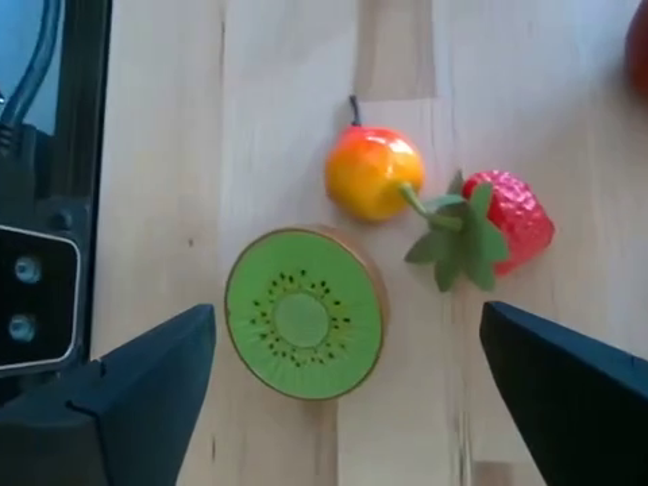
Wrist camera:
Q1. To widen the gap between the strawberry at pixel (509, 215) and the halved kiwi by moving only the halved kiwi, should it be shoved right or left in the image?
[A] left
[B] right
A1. A

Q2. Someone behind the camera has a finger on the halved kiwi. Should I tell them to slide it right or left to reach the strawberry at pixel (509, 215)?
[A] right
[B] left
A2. A

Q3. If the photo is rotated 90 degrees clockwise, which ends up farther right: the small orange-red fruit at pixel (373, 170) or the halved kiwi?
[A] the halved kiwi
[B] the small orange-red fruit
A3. B

